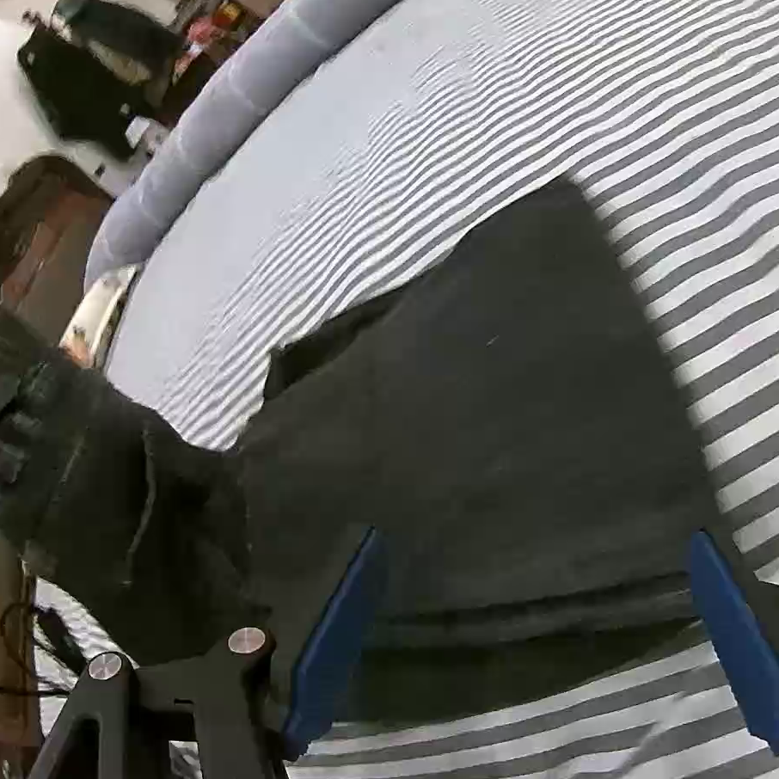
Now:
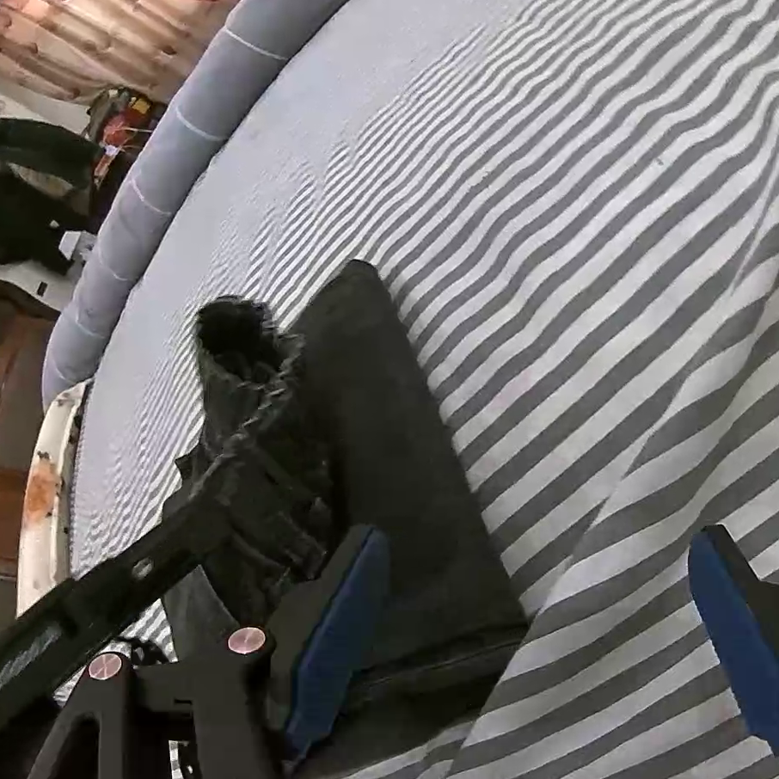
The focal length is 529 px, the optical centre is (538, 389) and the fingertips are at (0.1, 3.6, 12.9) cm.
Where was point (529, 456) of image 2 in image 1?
[762, 399]
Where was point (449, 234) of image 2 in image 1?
[667, 176]
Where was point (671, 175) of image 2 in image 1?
out of view
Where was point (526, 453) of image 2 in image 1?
[760, 397]
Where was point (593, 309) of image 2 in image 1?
out of view
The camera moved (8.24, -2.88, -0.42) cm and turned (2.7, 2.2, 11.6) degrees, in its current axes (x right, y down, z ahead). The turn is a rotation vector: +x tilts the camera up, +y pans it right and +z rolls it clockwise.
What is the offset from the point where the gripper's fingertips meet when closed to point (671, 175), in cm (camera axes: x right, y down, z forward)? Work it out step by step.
In image 1: out of view, so can't triangulate
Depth by eye: about 20.0 cm
Right of the camera: about 5.4 cm
Down from the camera: about -8.8 cm
From the fingertips = (right, down, depth) - fingertips = (5.4, -8.8, 20.0) - (0.1, 3.6, 12.9) = (5.3, -12.4, 7.1) cm
Is that point where the fingertips would close? no
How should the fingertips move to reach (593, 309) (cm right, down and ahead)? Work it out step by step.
In image 1: out of view, so can't triangulate
Depth by eye: about 20.0 cm
Right of the camera = (x - centre x) * depth / focal length = (593 - 538) * 20.0 / 529 = 2.1 cm
Down from the camera = (y - centre y) * depth / focal length = (309 - 389) * 20.0 / 529 = -3.0 cm
From the fingertips = (right, down, depth) - fingertips = (2.1, -3.0, 20.0) - (0.1, 3.6, 12.9) = (2.0, -6.6, 7.1) cm
Is that point where the fingertips would close? no
